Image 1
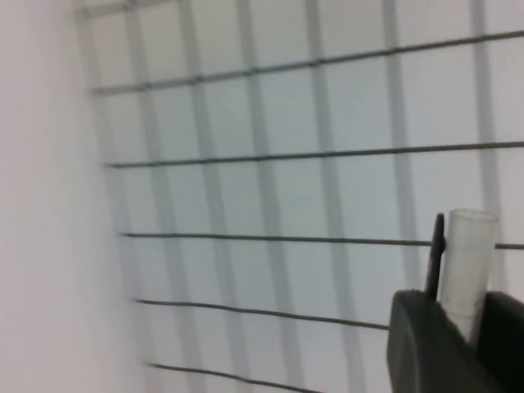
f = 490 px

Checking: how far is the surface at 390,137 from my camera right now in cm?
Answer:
31.9 centimeters from the camera.
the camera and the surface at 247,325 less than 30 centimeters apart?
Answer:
no
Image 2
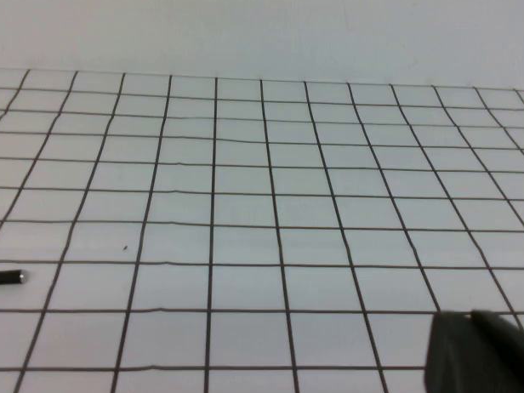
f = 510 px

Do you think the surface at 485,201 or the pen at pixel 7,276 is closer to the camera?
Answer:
Looks like the pen at pixel 7,276.
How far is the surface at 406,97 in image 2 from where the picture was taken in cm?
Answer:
It's about 64.9 centimeters away.
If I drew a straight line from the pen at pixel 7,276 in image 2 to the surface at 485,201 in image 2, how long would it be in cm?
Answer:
They're about 41.5 centimeters apart.
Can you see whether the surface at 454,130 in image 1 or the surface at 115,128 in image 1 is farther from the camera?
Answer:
That's the surface at 115,128 in image 1.
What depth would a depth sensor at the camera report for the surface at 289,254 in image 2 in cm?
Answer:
Approximately 41.0 centimeters.
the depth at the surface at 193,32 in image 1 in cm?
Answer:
Approximately 38.9 centimeters.
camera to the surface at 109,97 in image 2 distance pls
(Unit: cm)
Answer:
I'd say 57.6 centimeters.
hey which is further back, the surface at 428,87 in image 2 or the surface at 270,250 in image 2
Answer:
The surface at 428,87 in image 2 is further.
